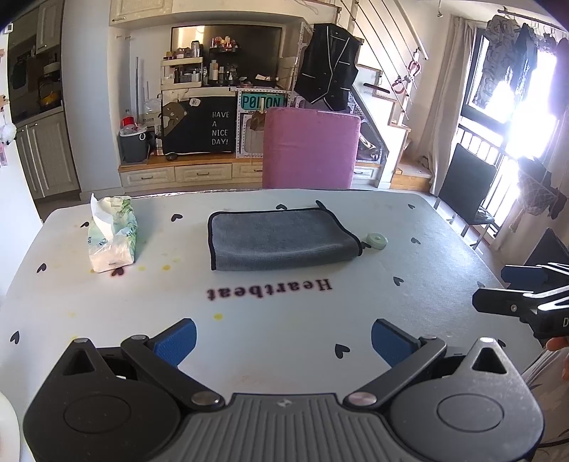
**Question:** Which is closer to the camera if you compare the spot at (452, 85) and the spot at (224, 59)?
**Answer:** The spot at (224, 59)

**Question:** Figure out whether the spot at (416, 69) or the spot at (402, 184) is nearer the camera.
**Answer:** The spot at (416, 69)

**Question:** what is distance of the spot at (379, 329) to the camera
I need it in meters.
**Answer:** 0.13 meters

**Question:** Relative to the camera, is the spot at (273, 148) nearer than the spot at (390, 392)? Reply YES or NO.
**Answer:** NO

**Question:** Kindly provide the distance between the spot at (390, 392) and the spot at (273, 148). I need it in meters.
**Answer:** 1.91 meters

